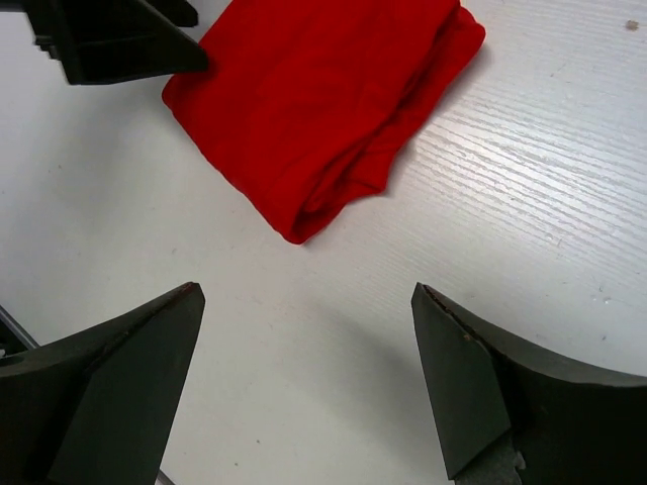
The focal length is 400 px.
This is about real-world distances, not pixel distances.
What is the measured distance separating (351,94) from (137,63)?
0.140 metres

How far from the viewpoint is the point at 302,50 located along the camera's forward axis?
261 mm

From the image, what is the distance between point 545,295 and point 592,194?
6.6 centimetres

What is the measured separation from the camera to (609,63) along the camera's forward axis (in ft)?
0.746

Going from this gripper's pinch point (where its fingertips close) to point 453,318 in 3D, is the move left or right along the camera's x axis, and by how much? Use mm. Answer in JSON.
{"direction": "right", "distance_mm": 41}

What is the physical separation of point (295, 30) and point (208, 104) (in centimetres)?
8.2

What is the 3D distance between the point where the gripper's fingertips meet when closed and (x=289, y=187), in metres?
0.126

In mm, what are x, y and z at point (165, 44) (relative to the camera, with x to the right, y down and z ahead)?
(-103, -132, 254)

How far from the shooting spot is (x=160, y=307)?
0.113 meters

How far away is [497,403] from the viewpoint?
0.259 ft

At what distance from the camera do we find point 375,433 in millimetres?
292

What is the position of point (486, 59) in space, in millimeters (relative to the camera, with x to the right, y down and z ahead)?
(106, -123, 255)

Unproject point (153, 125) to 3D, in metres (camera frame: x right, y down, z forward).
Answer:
(-0.167, -0.120, 0.385)

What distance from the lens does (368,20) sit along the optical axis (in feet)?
0.790

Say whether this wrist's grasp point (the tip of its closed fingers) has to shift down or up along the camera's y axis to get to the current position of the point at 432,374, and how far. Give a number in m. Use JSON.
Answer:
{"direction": "down", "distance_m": 0.023}

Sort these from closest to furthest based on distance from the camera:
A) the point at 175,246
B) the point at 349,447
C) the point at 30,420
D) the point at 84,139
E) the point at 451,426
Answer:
the point at 30,420, the point at 451,426, the point at 349,447, the point at 175,246, the point at 84,139

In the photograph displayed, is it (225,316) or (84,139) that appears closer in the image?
(225,316)

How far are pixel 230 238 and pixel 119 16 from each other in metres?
0.176

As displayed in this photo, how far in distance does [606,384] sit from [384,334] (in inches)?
9.29

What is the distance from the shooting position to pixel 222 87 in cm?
28.5

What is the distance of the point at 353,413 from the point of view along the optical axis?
0.299 metres

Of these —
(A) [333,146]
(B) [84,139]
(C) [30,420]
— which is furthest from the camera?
(B) [84,139]

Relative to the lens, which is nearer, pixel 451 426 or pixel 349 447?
pixel 451 426

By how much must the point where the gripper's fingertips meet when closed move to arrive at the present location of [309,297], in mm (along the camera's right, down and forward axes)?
(-5, 22, 164)

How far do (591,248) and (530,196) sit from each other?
4.6 cm

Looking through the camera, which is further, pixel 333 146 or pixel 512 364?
pixel 333 146

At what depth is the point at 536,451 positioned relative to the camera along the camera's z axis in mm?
66
